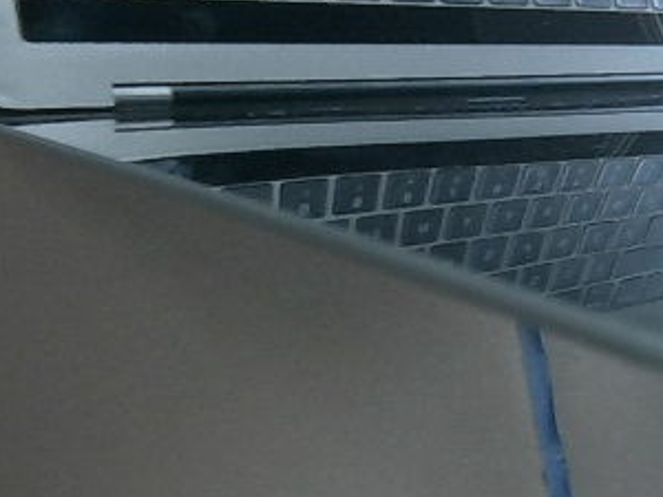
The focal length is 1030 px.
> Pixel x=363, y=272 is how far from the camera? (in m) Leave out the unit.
0.295
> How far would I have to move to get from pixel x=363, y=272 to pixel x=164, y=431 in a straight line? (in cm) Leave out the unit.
7.3
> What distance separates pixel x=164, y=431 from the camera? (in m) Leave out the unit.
0.260
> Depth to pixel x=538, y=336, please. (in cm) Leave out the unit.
32.7
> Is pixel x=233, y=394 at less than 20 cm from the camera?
no
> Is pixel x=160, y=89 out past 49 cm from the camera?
no
